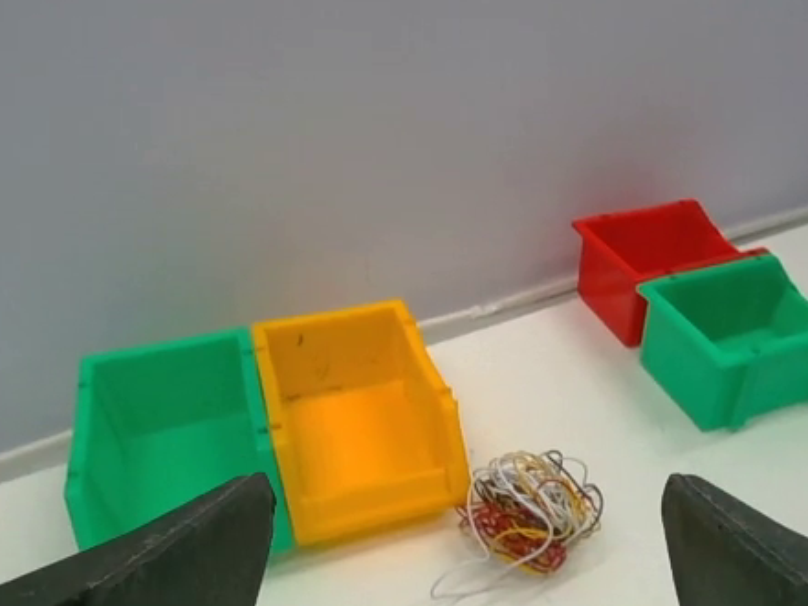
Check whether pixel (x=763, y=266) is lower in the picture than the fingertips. No.
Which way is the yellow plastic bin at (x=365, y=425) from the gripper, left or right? For the yellow plastic bin at (x=365, y=425), it's left.
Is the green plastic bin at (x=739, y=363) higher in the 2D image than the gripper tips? Yes.
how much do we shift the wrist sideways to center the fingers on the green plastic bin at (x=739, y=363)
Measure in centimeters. Around 18.5 cm to the right.
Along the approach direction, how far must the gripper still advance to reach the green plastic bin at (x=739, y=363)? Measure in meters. 0.271 m along the approach axis.
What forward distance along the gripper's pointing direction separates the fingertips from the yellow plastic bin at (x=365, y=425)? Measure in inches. Approximately 10.6 in.
